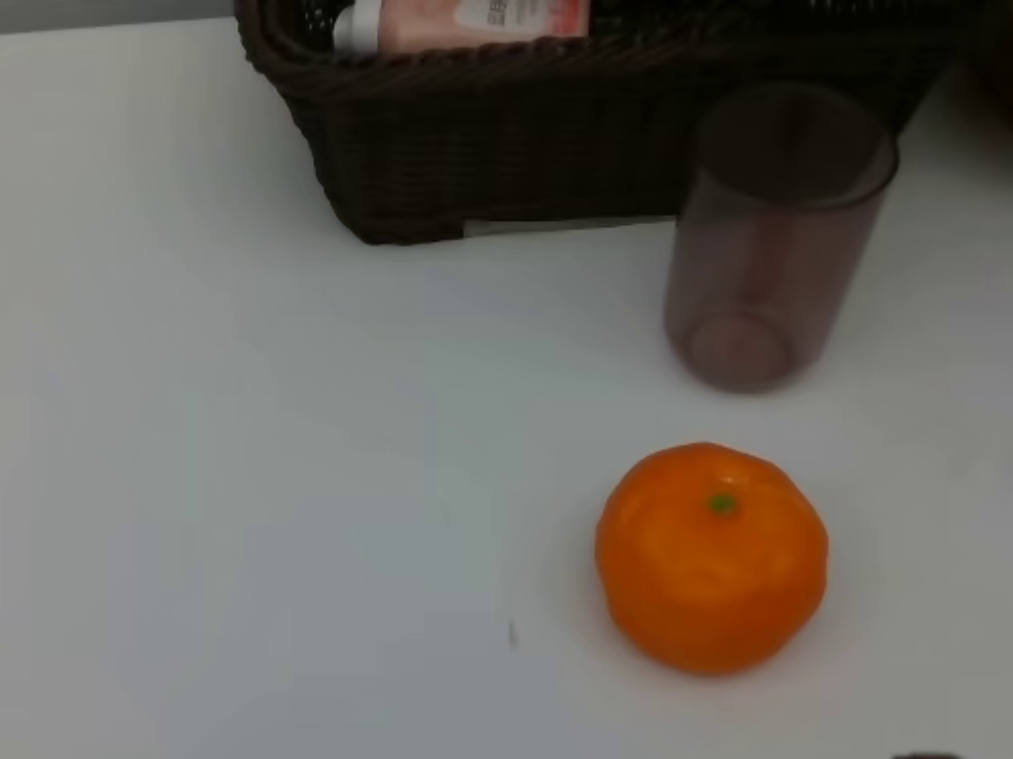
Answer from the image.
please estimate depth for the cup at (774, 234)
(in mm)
429 mm.
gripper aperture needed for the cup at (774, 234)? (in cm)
Probably around 7 cm.
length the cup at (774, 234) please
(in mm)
Around 116 mm, longest side.
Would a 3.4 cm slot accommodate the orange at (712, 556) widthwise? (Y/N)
N
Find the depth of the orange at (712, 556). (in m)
It's about 0.39 m away.
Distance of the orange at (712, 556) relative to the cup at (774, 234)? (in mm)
Close to 118 mm.
